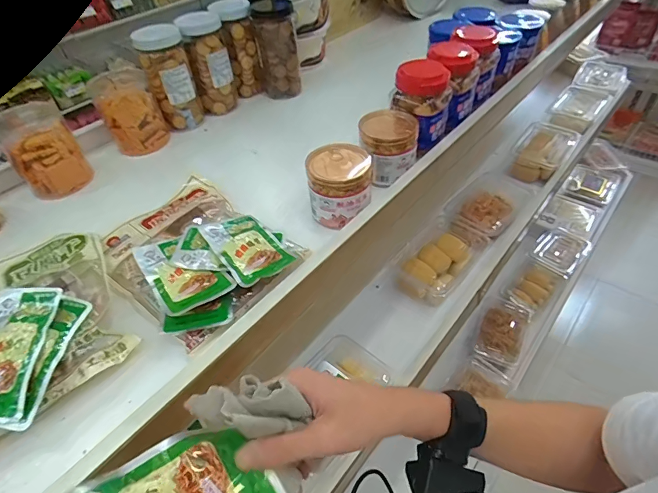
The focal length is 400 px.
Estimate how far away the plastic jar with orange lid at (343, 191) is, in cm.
63.4
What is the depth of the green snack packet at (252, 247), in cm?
56.8
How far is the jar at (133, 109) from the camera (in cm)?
83.1
